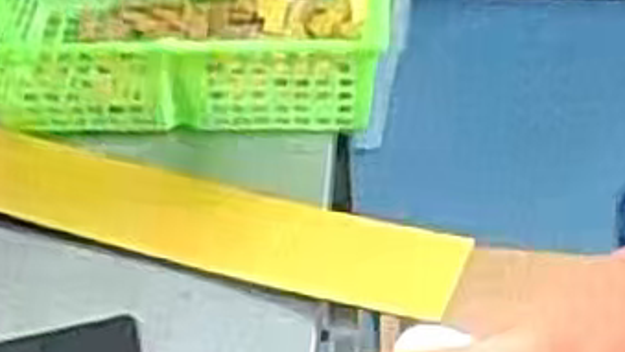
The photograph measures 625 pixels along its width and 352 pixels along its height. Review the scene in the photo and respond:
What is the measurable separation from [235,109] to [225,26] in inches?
5.33

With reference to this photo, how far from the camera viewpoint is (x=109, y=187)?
92.9 centimetres

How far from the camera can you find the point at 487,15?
2.100 metres

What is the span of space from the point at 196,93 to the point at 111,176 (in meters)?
0.094

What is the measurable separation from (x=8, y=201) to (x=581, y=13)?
1422 millimetres

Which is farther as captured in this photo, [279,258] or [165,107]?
[165,107]

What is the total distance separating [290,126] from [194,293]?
195 millimetres

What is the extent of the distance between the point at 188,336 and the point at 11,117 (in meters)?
0.259

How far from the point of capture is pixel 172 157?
100.9 cm

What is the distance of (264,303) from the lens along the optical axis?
0.864 meters

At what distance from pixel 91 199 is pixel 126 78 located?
99mm

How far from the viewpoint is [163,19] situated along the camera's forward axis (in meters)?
1.074

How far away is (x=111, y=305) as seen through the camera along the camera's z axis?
86.4 cm

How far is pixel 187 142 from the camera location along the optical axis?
1000 mm

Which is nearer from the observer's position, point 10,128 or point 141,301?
point 141,301

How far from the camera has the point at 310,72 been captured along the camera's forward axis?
0.963 metres

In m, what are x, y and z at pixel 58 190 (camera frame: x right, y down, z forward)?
(-0.194, 0.011, 0.934)

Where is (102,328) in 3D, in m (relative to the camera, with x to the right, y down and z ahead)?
(-0.144, 0.105, 0.841)

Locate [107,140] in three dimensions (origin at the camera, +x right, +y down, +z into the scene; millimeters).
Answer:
(-165, -28, 990)

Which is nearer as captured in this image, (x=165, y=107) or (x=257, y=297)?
(x=257, y=297)

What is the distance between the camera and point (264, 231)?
0.875 metres
